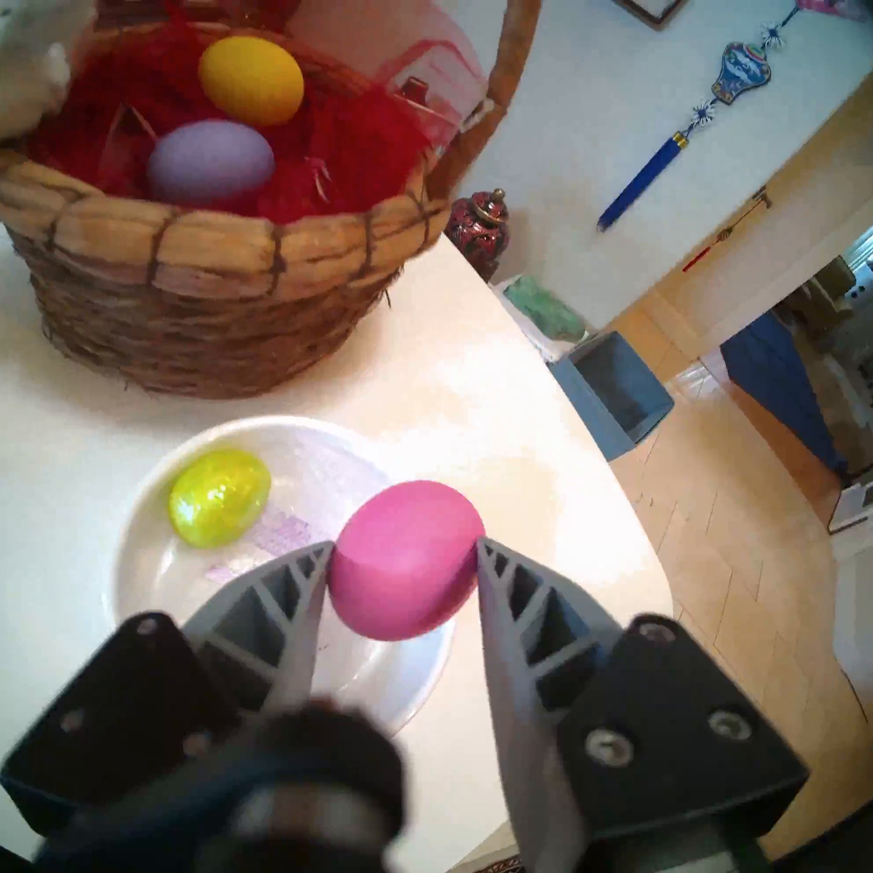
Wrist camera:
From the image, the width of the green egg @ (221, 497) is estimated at forty-four millimetres.
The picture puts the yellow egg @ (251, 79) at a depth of one hundred seventy millimetres.
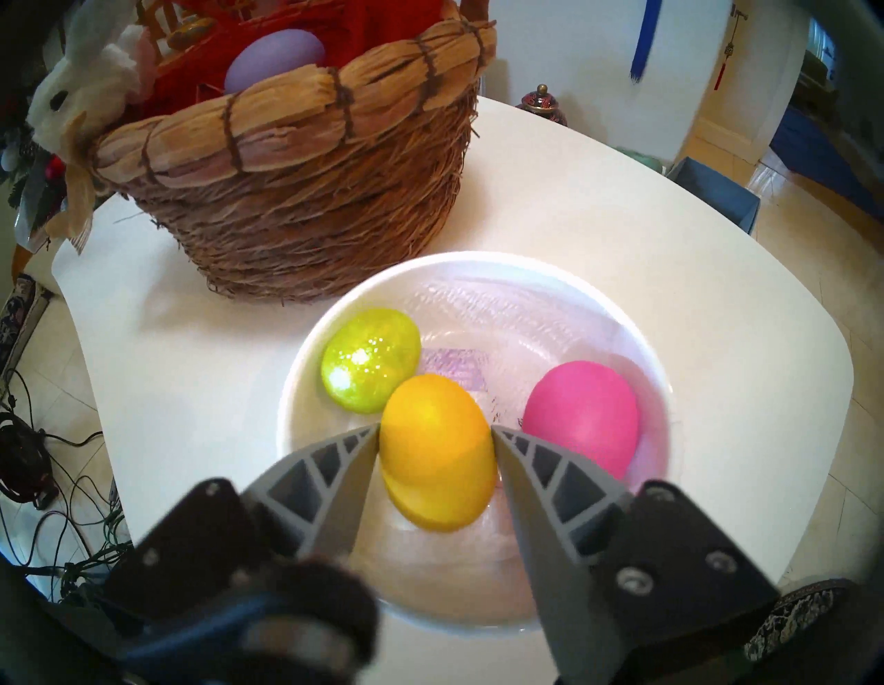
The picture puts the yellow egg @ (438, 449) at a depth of one hundred five millimetres.
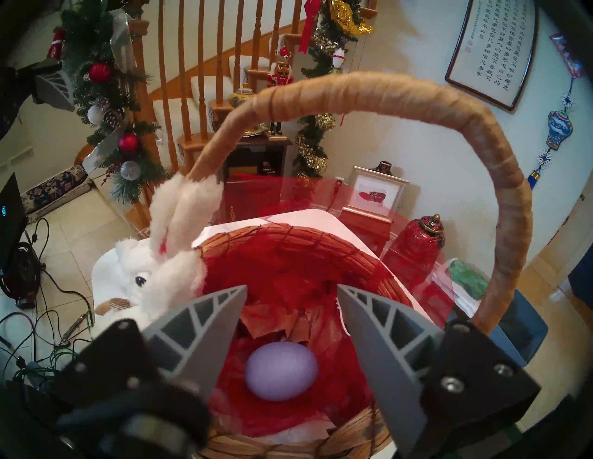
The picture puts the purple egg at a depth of one hundred forty-three millimetres.
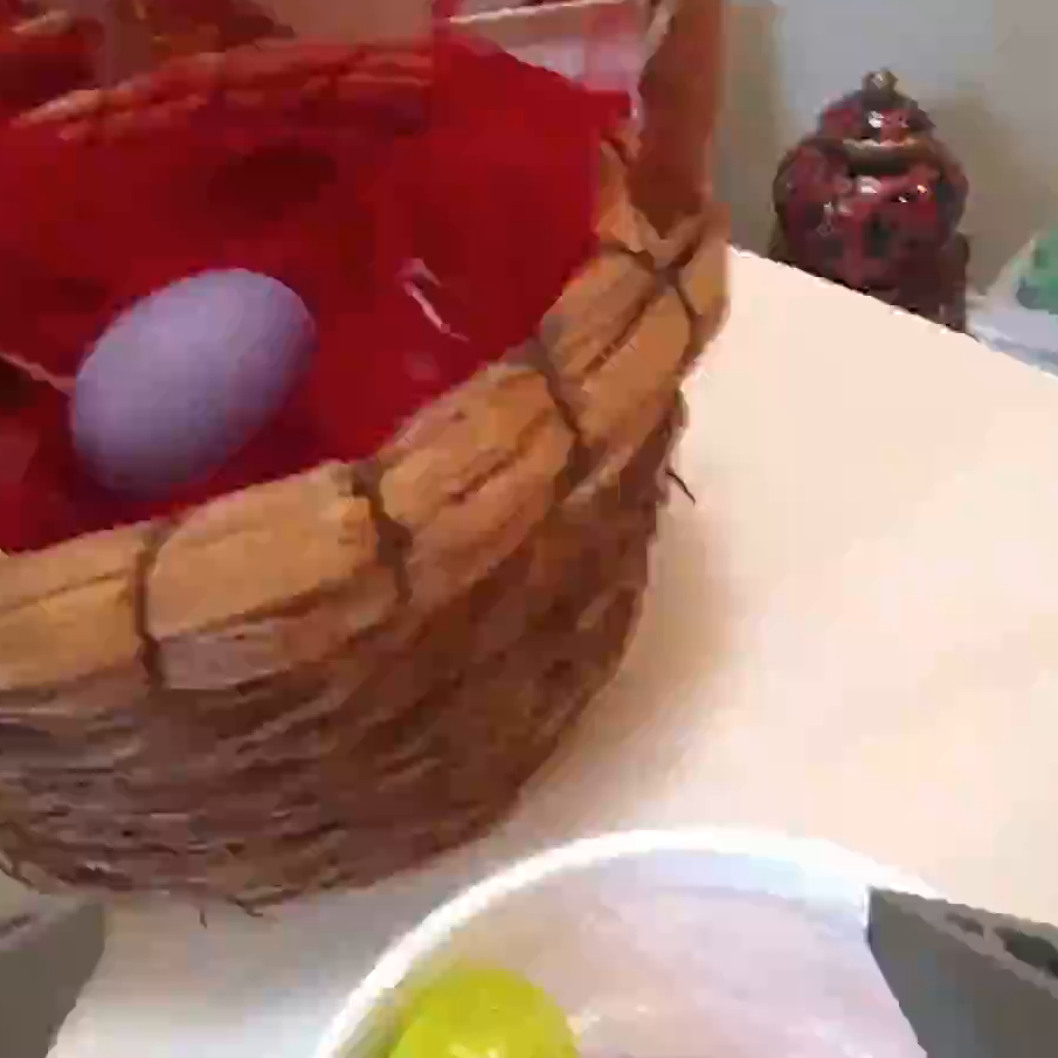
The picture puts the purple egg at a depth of two hundred twelve millimetres.
